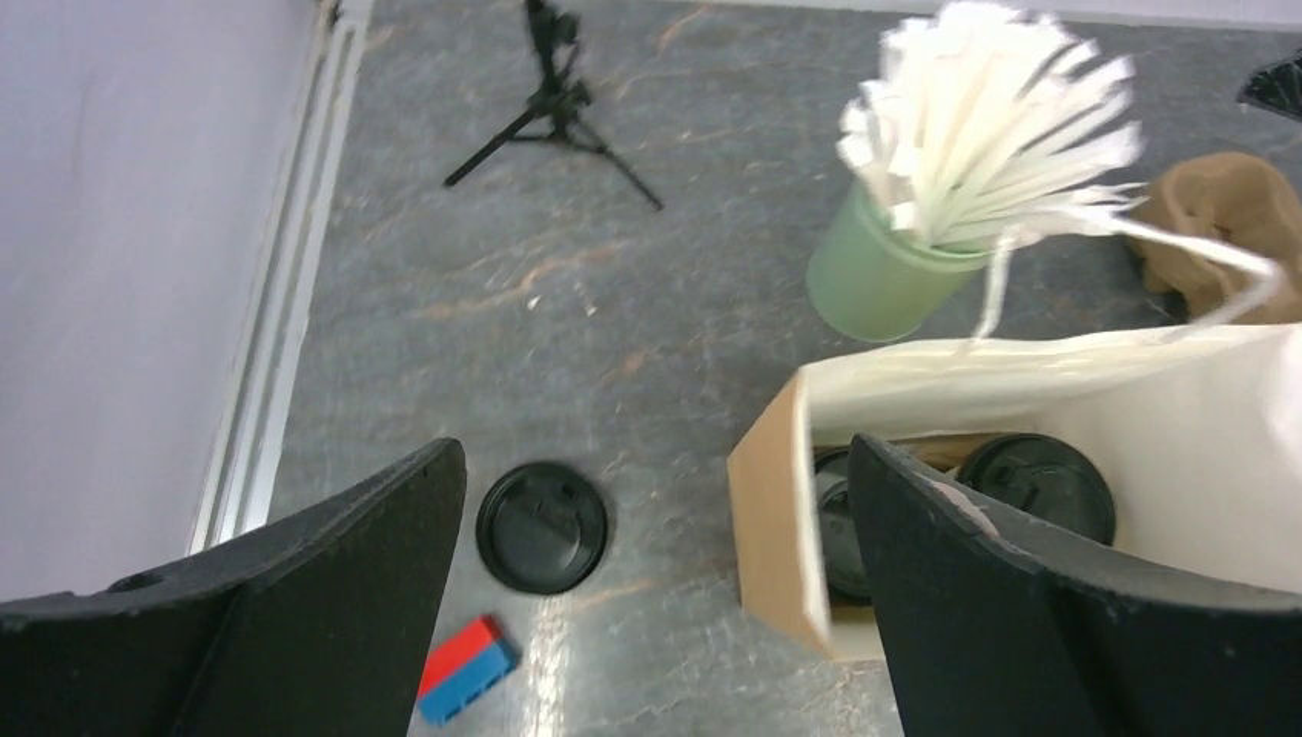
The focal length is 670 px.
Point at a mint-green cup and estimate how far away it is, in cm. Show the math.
Position in the image: (879, 280)
Edge pixels: (822, 243), (939, 304)
Size in pixels = sqrt((939 - 822)^2 + (304 - 243)^2) = 132 px
Real size ≈ 9.4 cm
Distance from the camera = focal length * real size / size in pixels = 670 * 9.4 / 132 = 47.7 cm
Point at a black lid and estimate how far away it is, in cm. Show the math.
Position in the image: (539, 528)
Edge pixels: (476, 528), (607, 528)
Size in pixels = 607 - 476 = 131 px
Real size ≈ 9.2 cm
Distance from the camera = focal length * real size / size in pixels = 670 * 9.2 / 131 = 47.1 cm
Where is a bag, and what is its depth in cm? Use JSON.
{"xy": [1173, 399], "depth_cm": 32.2}
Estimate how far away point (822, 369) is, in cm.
26.0
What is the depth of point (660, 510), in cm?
50.1
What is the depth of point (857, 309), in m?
0.501
